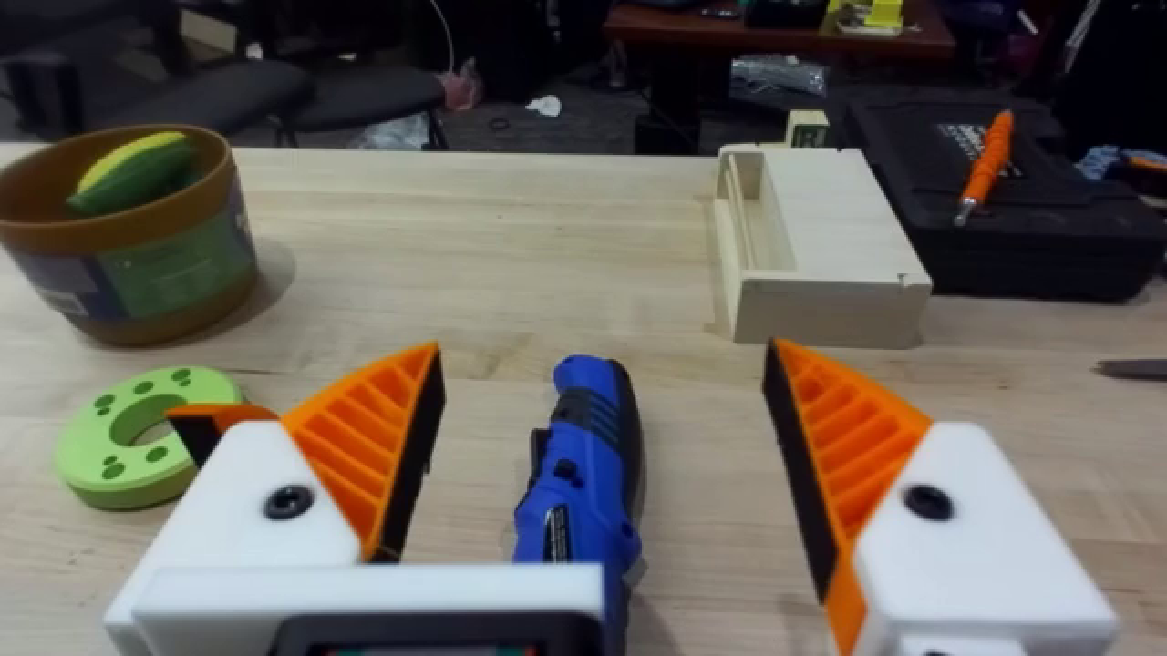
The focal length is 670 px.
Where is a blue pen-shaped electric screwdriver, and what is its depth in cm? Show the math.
Pixel: (573, 522)
Edge pixels: (520, 504), (630, 506)
Size in the image = sqrt((630 - 520)^2 + (506 - 504)^2) = 110 px
Physical size ≈ 4.9 cm
Depth = focal length * physical size / size in the image = 670 * 4.9 / 110 = 29.8 cm
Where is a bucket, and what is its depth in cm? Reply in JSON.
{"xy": [143, 270], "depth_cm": 39.3}
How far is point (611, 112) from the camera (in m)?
2.998
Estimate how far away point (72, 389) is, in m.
0.402
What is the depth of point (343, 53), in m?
2.383
